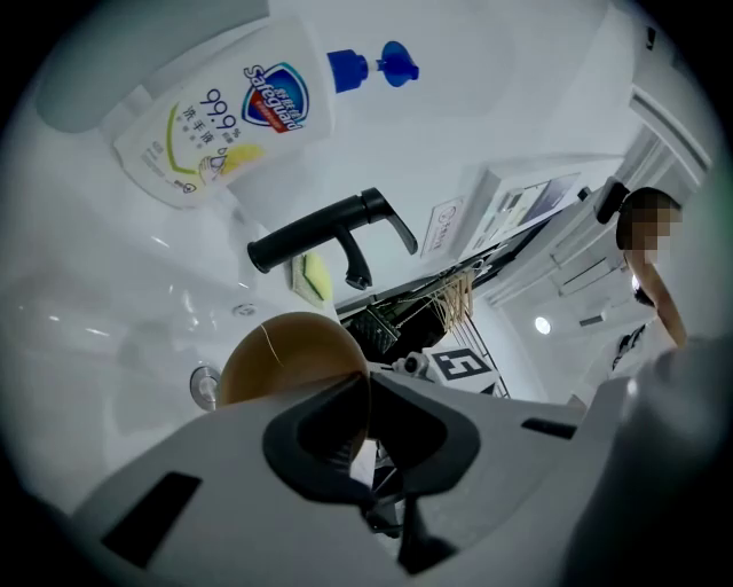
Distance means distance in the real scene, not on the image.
> Kindly provide the distance between the spot at (482, 378) and the spot at (353, 252).
Roughly 18.2 cm.
> Give me the depth of the spot at (218, 375).
Roughly 18.7 cm.
> Which one is more in the foreground, the spot at (353, 252) or the spot at (514, 386)?
The spot at (353, 252).
> How much distance separates the camera from the spot at (410, 239)?
Roughly 17.8 cm.
> I need to know which of the spot at (482, 378) and the spot at (474, 236) is farther from the camera.
The spot at (474, 236).
